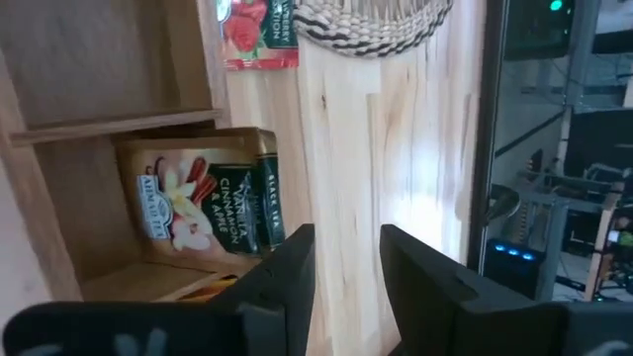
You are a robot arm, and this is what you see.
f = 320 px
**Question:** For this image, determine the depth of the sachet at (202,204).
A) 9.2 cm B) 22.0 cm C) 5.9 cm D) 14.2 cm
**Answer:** D

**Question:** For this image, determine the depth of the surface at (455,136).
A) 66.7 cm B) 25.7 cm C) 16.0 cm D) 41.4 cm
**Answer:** D

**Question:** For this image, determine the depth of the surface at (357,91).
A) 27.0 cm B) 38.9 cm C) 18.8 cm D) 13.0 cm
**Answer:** A

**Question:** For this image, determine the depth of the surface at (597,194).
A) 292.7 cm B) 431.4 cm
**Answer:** A

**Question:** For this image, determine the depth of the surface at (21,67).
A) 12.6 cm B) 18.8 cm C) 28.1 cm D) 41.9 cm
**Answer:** A

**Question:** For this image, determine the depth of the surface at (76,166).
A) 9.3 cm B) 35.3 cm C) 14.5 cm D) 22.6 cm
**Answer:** C

